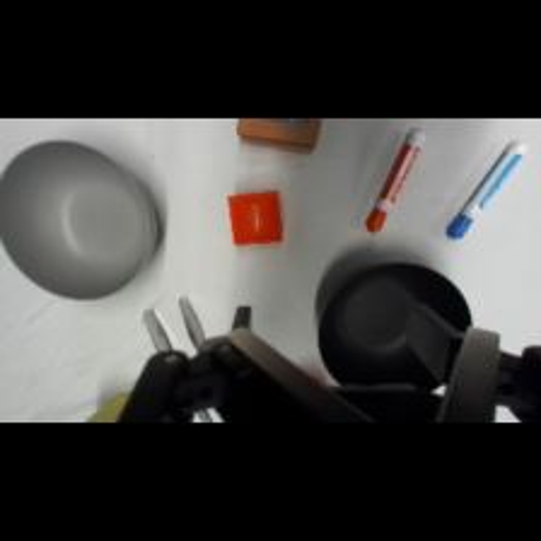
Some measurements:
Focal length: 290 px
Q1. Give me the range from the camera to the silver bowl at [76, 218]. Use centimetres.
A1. 37.9 centimetres

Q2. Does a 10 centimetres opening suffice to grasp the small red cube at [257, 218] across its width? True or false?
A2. true

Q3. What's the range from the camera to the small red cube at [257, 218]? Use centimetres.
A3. 32.5 centimetres

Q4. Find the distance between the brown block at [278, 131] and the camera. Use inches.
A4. 12.5 inches

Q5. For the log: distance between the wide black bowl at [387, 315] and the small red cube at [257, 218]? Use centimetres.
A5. 22.0 centimetres

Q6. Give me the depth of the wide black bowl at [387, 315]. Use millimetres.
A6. 394 millimetres

